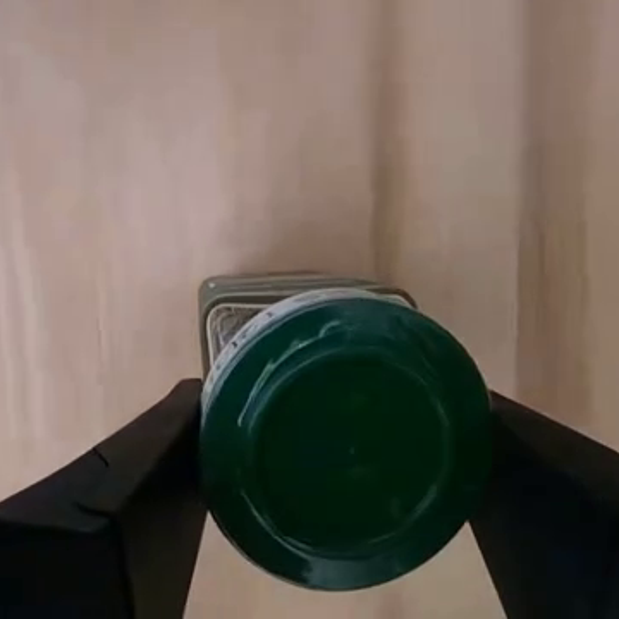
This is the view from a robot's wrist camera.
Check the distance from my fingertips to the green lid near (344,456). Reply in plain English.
Close to 3.1 cm.
